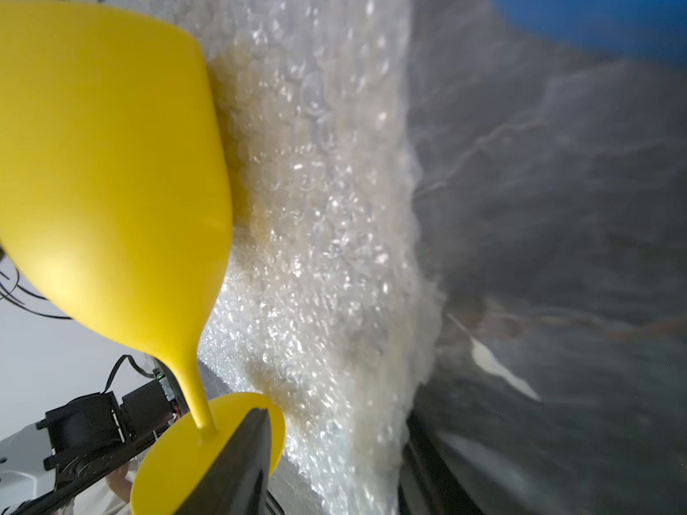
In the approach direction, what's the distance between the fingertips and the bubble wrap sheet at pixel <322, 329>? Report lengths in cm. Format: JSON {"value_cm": 2.8}
